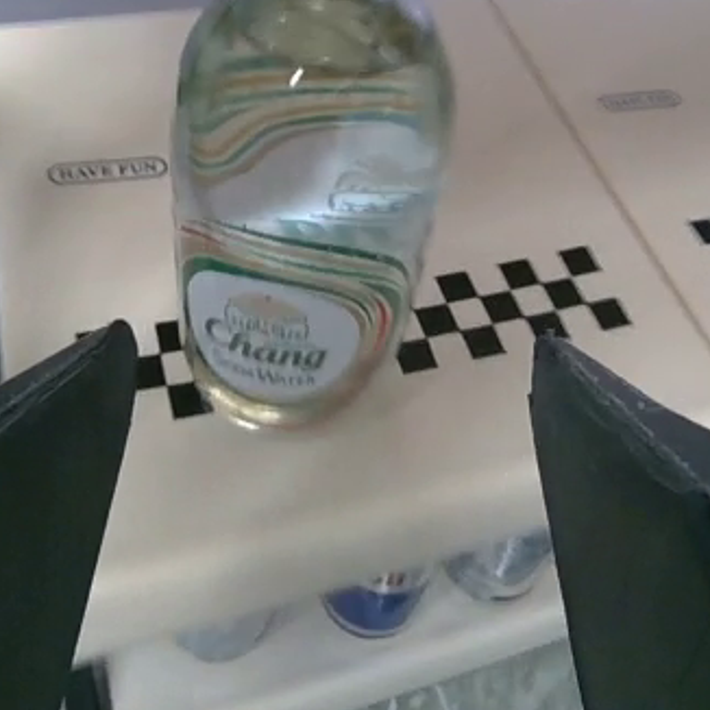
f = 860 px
Counting only the direction the gripper points, the silver can at (201, 647) is ahead of the jaw tips by 2 centimetres.
Measured left/right from the fingertips, the silver can at (201, 647) sits 7 centimetres left.
